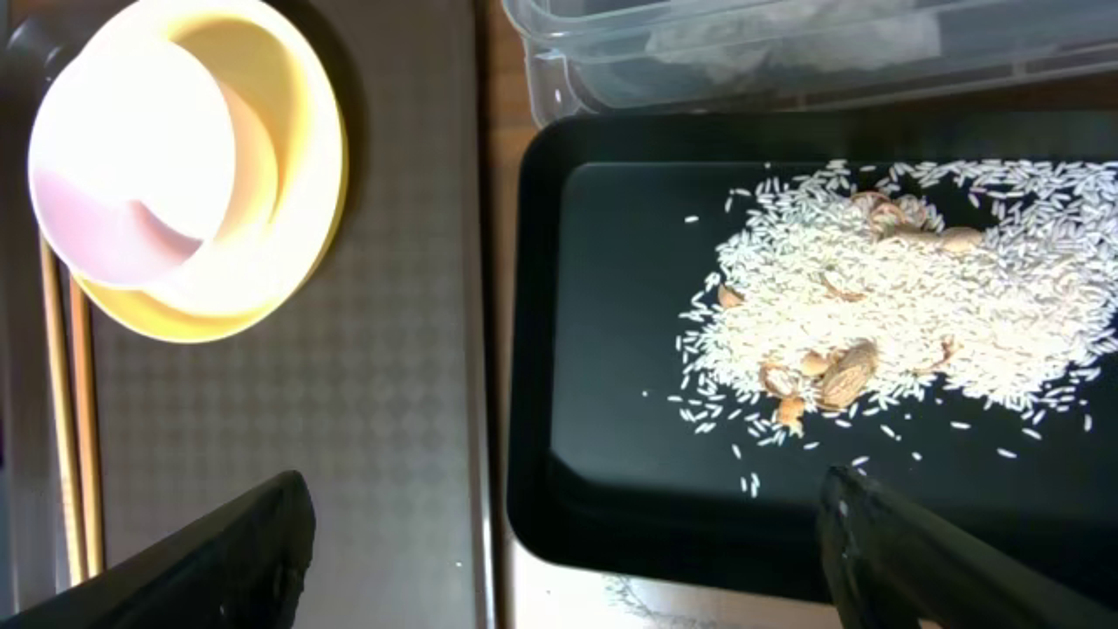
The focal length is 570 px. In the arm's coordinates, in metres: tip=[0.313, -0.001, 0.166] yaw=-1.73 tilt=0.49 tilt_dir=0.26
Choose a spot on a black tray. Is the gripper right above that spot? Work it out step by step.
Black tray: at (631, 505)
Going straight down, the gripper lands at: (633, 392)
Error right in the picture ≈ 0.000 m
Error up in the picture ≈ -0.055 m
Picture right, in the arm's axes = (cos(yaw), sin(yaw)) = (cos(-1.73), sin(-1.73)) = (-0.159, -0.987)
Picture up, in the arm's axes = (-sin(yaw), cos(yaw)) = (0.987, -0.159)
Move = error right × picture right + error up × picture up = 0.000 × (-0.159, -0.987) + (-0.055) × (0.987, -0.159) = (-0.054, 0.009) m
Goal = tip + move = (0.313, -0.001) + (-0.054, 0.009) = (0.259, 0.008) m
Distance to move = √((-0.054)² + 0.009²) = 0.055 m
Lined up (within 0.02 m)? 0.055 ≥ 0.02, so no
